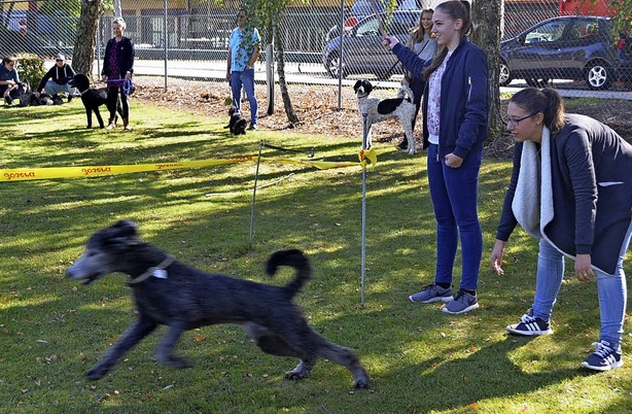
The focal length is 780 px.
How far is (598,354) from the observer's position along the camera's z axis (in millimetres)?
4487

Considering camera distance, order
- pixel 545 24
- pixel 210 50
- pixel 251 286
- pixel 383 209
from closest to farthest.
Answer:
pixel 251 286, pixel 383 209, pixel 545 24, pixel 210 50

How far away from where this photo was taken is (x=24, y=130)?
46.0 feet

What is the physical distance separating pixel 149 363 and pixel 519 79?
1367cm

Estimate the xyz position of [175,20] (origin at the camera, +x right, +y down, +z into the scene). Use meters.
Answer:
(-3.80, -5.06, 21.07)

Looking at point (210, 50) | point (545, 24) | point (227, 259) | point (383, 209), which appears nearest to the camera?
point (227, 259)

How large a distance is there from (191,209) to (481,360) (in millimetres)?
4526

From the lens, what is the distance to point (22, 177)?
704cm

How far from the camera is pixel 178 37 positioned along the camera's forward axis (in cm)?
2092

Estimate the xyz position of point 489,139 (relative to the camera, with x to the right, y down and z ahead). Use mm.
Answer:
(2571, -999, 11568)

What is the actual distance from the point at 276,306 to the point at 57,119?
1275cm

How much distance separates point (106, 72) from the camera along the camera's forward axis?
1312 cm

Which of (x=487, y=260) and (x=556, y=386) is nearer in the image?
(x=556, y=386)

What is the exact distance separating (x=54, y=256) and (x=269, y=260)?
11.3 ft

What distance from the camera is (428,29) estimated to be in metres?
9.89

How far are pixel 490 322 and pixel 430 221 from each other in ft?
8.75

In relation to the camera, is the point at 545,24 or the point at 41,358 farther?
the point at 545,24

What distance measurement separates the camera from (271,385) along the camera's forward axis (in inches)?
170

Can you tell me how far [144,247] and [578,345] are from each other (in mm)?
2836

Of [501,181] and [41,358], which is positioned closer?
[41,358]

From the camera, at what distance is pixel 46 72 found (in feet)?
61.5

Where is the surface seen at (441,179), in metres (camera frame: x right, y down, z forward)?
(0.84, -0.18, 5.27)

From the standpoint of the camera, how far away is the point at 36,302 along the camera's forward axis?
18.4 feet
